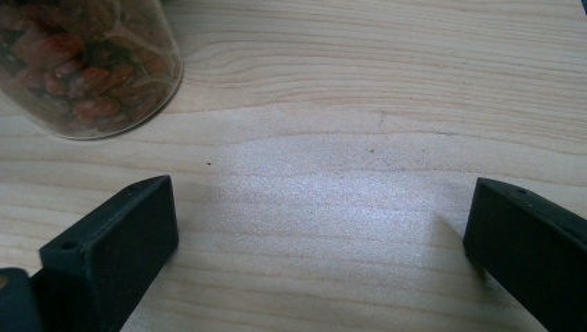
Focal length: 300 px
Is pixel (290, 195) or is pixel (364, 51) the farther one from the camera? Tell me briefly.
Probably pixel (364, 51).
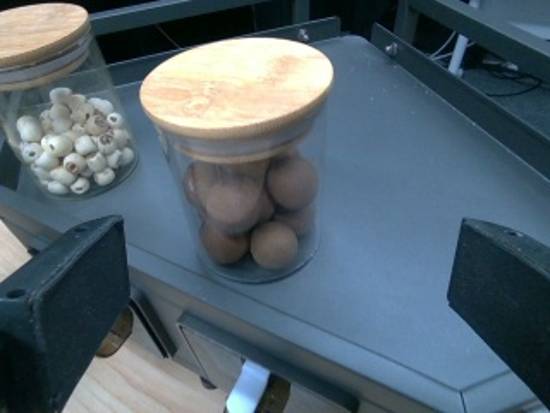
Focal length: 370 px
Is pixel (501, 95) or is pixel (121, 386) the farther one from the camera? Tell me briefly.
Probably pixel (501, 95).
